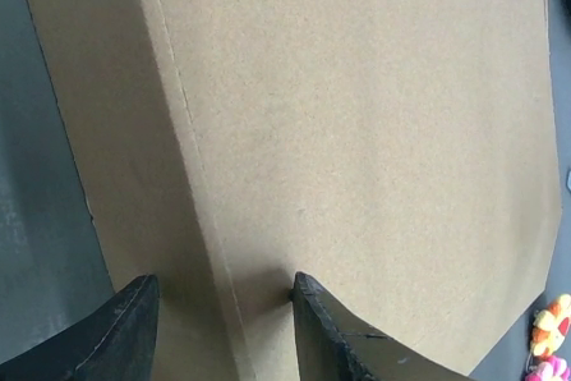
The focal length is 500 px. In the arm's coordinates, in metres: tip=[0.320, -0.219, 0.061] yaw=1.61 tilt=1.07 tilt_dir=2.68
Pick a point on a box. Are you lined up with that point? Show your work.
Box: at (294, 93)
Spot straight below the gripper: (223, 287)
Error right in the picture ~ 0.013 m
Error up in the picture ~ 0.057 m
Picture right, in the arm's axes = (cos(yaw), sin(yaw)) = (cos(1.61), sin(1.61)) = (-0.039, 0.999)
Picture up, in the arm's axes = (-sin(yaw), cos(yaw)) = (-0.999, -0.039)
Move = error right * picture right + error up * picture up = 0.013 * (-0.039, 0.999) + 0.057 * (-0.999, -0.039) = (-0.057, 0.011) m
Target = tip + move = (0.320, -0.219) + (-0.057, 0.011) = (0.263, -0.208) m
Distance to move = sqrt((-0.057)**2 + 0.011**2) = 0.058 m
Lined up (within 0.02 m)? 0.058 >= 0.02, so no
